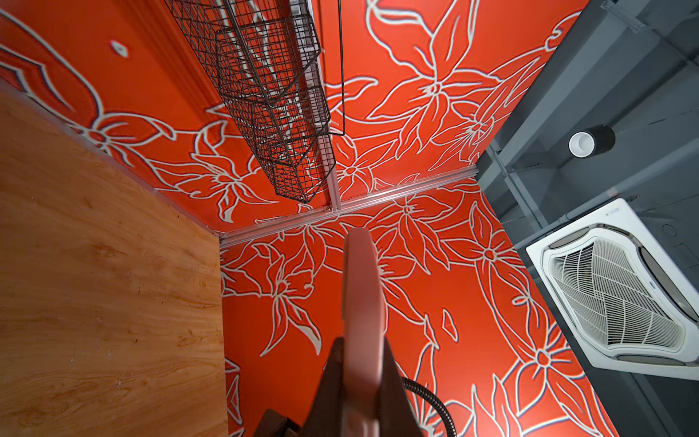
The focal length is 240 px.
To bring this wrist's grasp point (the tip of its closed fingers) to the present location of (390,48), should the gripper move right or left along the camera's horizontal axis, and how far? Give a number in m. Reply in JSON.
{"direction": "right", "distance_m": 0.064}

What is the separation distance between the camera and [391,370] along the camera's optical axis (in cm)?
7.6

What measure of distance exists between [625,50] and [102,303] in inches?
114.29

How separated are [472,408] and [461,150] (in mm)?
697

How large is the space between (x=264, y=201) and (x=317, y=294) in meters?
0.319

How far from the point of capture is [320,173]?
2.268 ft

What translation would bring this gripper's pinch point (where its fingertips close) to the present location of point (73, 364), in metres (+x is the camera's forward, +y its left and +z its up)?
(0.213, 0.352, -0.130)

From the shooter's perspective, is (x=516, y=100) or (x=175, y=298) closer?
(x=175, y=298)

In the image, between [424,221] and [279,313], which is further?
[424,221]

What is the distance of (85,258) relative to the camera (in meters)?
0.352

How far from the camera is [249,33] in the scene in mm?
355

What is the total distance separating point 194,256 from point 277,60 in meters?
0.489

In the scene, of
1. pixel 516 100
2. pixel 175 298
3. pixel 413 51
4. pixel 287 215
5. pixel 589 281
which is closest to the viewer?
pixel 413 51

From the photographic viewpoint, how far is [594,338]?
1813mm

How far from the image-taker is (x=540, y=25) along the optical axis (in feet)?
1.601

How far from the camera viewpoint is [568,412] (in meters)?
0.638

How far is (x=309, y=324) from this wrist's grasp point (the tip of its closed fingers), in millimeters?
718

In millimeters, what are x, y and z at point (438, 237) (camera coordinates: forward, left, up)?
(843, -288, -89)

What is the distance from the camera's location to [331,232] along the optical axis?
86.2 centimetres

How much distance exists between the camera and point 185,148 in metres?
0.500

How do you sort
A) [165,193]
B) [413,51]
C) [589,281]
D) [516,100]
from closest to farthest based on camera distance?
[413,51]
[165,193]
[516,100]
[589,281]

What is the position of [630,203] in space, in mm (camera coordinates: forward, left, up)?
(1582, -1781, 39)

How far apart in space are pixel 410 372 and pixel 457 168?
65.4 cm

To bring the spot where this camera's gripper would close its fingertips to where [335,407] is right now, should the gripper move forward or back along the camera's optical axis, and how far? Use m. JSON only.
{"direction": "back", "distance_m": 0.031}

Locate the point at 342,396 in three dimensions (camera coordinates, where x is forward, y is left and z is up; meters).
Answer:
(0.064, 0.003, -0.045)

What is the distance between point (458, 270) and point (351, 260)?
81.3 centimetres

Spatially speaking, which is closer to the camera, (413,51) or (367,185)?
(413,51)
